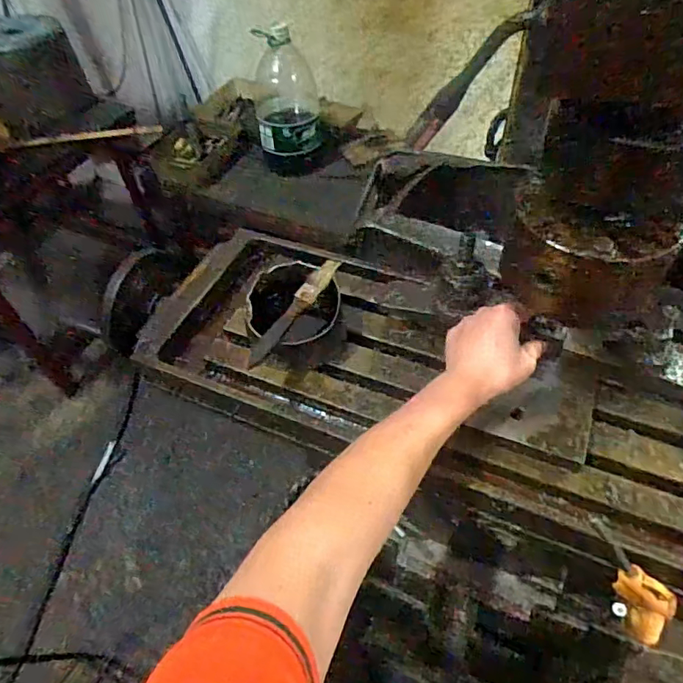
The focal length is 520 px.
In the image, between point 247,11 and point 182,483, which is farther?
point 247,11

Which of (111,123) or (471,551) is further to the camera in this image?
(111,123)

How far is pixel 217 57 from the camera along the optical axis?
2.105m

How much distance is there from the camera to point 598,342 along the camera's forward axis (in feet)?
1.646

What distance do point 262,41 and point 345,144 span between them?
34.4cm

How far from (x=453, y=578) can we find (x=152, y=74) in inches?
79.10

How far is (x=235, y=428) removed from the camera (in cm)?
59.1

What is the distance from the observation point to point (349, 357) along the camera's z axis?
1.858 feet

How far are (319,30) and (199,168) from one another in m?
0.718

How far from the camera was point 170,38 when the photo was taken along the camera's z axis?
1.922 metres

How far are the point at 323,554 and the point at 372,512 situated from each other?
1.85 inches

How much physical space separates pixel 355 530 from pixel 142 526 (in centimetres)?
24.1

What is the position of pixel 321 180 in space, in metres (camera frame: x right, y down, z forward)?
(-0.059, -0.474, 1.530)

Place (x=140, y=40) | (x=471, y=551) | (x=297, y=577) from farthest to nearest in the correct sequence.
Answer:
(x=140, y=40)
(x=471, y=551)
(x=297, y=577)

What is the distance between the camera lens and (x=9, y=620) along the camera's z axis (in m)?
0.324

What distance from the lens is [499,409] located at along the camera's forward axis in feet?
1.628

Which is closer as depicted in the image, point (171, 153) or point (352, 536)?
point (352, 536)

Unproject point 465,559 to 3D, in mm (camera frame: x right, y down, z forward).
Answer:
(140, 246, 586)

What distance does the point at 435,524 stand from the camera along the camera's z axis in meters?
0.596

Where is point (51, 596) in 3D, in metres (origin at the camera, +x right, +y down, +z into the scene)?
(-0.201, 0.176, 0.359)

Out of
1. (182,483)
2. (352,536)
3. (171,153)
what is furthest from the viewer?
(171,153)

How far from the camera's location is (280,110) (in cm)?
153.5

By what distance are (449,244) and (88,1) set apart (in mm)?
1829
